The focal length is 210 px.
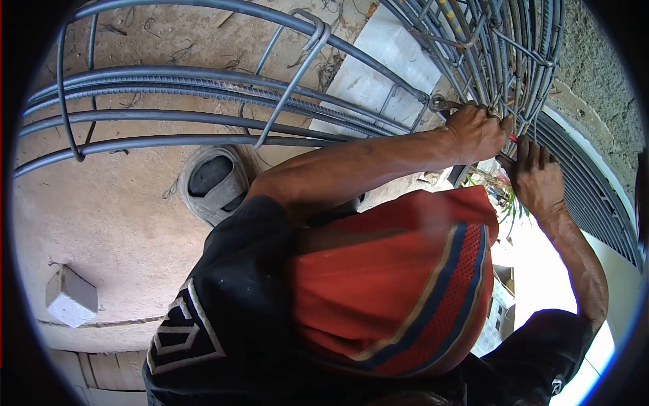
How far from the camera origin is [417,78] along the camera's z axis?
0.32 m

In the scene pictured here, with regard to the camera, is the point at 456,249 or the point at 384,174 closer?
the point at 456,249

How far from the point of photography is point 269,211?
0.538 ft

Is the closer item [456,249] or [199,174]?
[456,249]

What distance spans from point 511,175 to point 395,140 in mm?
172

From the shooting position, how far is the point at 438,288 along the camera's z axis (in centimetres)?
9.1

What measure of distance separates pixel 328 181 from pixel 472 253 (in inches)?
5.32

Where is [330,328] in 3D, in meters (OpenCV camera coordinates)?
(-0.001, 0.071, 0.100)

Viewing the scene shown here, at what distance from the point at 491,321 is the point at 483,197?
4219 mm

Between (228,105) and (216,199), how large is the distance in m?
0.14

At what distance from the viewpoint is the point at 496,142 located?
0.19 m

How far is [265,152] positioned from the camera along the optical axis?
35.3 centimetres

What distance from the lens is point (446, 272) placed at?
9.4 cm

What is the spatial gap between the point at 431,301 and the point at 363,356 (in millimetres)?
45

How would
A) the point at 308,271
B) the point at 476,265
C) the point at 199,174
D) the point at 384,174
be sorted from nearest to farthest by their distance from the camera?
1. the point at 476,265
2. the point at 308,271
3. the point at 384,174
4. the point at 199,174

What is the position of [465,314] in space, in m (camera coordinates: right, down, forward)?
(0.071, 0.060, 0.082)

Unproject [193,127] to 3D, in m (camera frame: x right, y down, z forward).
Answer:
(-0.196, -0.104, 0.232)

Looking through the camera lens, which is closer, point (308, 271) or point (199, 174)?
point (308, 271)

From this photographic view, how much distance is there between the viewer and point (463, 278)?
9.2 centimetres

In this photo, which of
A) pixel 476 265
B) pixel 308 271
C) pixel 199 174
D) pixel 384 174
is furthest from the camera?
pixel 199 174

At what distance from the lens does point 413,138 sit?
0.22 metres

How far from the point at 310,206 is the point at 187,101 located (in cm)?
21.6

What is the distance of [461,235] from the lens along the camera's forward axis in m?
0.10
